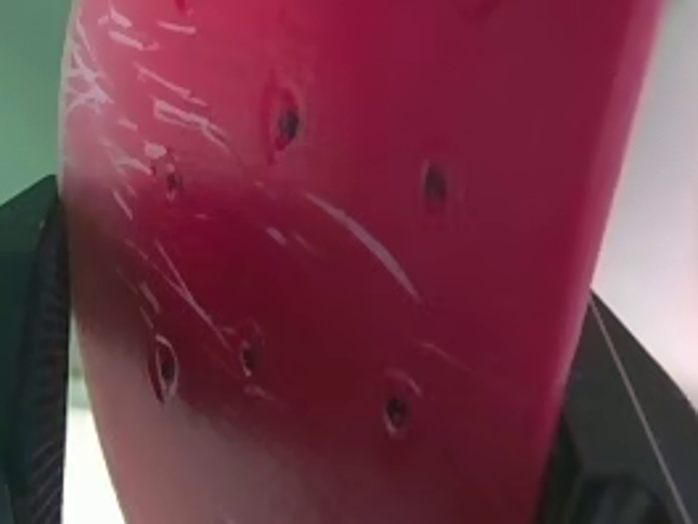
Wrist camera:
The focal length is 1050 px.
What's the distance from my viewpoint to pixel (212,284)? A rough figure will do.
Around 98 millimetres.

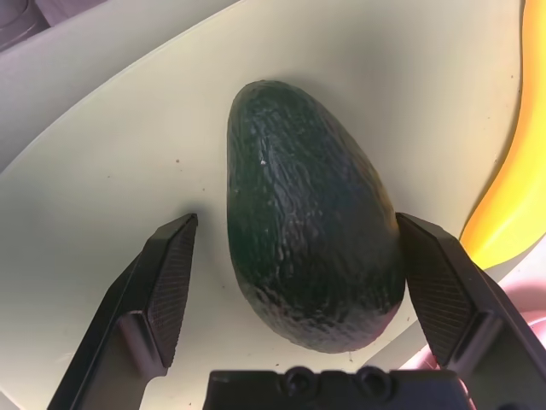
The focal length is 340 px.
What's the distance from my viewpoint to pixel (20,320)? A rough figure will do.
Around 127 millimetres.

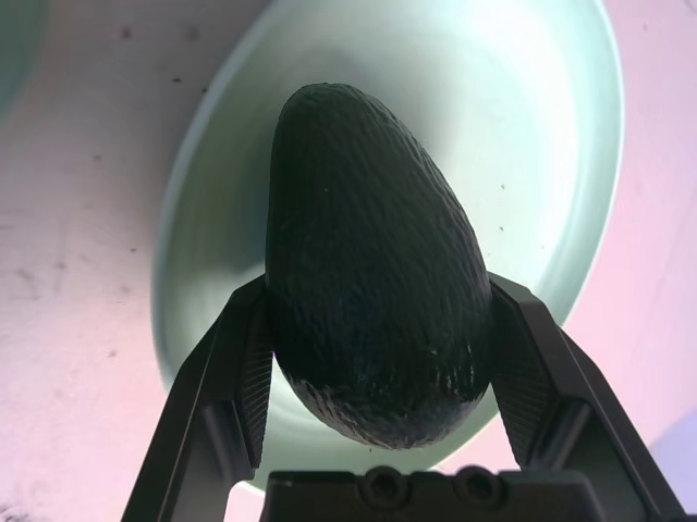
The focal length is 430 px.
What's the distance from my viewpoint to pixel (211,133)? A rough figure will do.
Around 120 millimetres.

